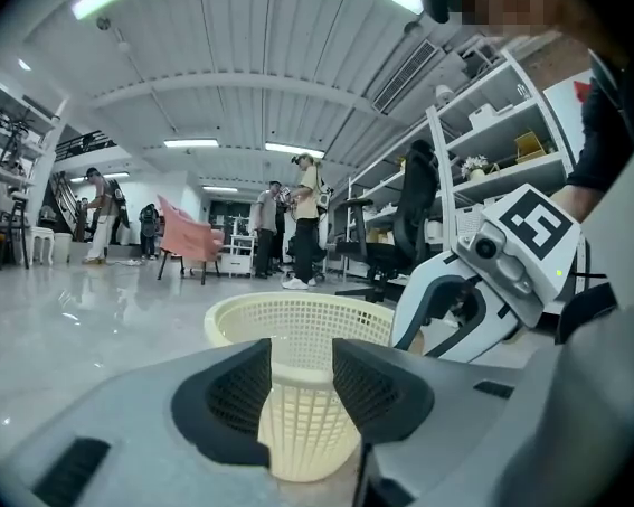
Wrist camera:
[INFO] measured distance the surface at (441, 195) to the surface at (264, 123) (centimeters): 326.2
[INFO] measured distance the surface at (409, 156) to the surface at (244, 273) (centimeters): 229.5
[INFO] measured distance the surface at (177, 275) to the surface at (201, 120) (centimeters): 305.8
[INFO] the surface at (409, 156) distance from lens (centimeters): 82.7
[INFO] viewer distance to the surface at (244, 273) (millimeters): 2277
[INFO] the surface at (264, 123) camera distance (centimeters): 274.8
